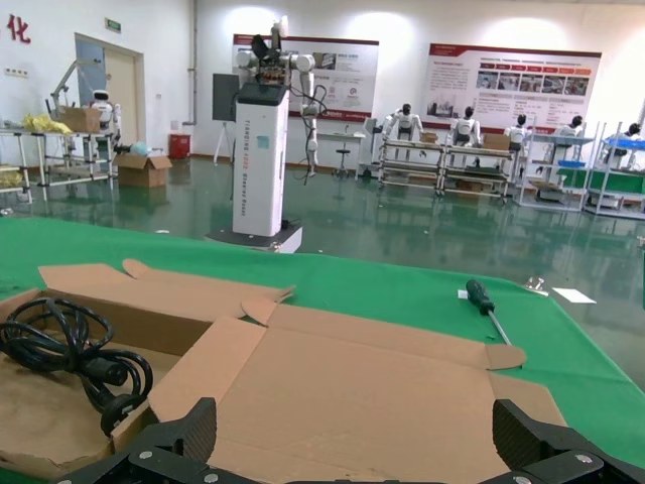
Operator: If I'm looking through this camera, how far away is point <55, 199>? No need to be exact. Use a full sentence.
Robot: From the viewpoint of this photo, point <55, 199> is 4.2 meters away.
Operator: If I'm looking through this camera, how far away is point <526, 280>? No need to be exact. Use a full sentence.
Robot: From the viewpoint of this photo, point <526, 280> is 3.1 meters away.
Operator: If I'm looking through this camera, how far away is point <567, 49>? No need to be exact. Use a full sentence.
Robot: From the viewpoint of this photo, point <567, 49> is 5.9 meters away.
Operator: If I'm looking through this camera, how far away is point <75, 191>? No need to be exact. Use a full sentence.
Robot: From the viewpoint of this photo, point <75, 191> is 4.6 meters away.
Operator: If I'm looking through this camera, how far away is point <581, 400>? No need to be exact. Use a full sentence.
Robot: From the viewpoint of this photo, point <581, 400> is 0.4 meters away.
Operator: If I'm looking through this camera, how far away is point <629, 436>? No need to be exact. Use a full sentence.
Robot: From the viewpoint of this photo, point <629, 436> is 0.4 meters away.
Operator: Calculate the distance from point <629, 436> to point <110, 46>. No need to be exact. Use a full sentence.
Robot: The actual distance between point <629, 436> and point <110, 46> is close to 6.9 meters.
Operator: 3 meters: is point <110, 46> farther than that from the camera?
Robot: yes
